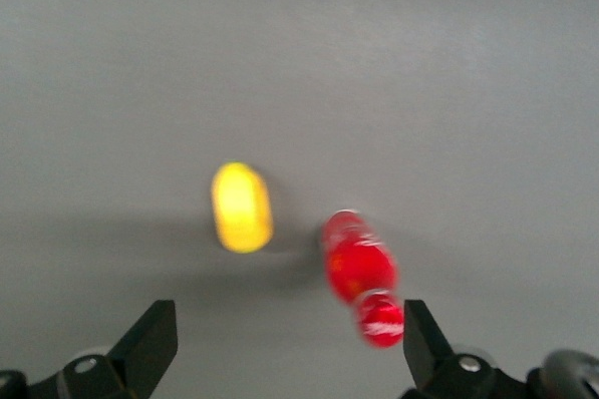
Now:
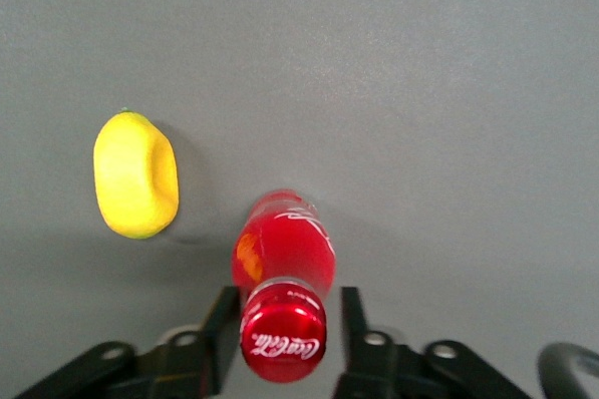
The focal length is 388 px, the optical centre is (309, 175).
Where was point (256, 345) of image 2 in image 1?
[366, 329]
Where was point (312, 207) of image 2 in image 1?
[369, 224]
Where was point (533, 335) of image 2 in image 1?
[539, 313]
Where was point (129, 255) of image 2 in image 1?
[232, 263]
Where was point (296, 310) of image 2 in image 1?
[386, 309]
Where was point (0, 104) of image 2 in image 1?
[136, 158]
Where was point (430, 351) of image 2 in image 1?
on the gripper
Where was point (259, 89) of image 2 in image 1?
[323, 136]
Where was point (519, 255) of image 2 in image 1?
[527, 252]
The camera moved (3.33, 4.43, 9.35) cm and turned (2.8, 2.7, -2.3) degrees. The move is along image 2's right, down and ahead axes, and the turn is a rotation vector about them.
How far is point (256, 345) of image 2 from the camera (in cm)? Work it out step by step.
In image 1: (366, 329)
Lens distortion: small
Corrected for the turn = (366, 329) rotated by (-2.8, -2.7, 2.3) degrees = (342, 352)
Parallax in x = 342 - 256 = 86 px
Pixels from centre = 342 - 309 = 33 px
Depth = (focal length * move right - pixels from centre * move ahead) / parallax = (388 * 3.33 - 33 * 9.35) / 86 = (1292.04 - 308.55) / 86 = 983.49 / 86 = 11.4 cm
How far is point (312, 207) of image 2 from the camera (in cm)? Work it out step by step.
In image 1: (369, 224)
Lens distortion: small
Corrected for the turn = (369, 224) rotated by (-2.8, -2.7, 2.3) degrees = (348, 245)
Parallax in y = 245 - 207 = 38 px
Pixels from centre = 245 - 175 = 70 px
Depth = (focal length * move down - pixels from centre * move ahead) / parallax = (388 * 4.43 - 70 * 9.35) / 38 = (1718.84 - 654.5) / 38 = 1064.34 / 38 = 28.0 cm
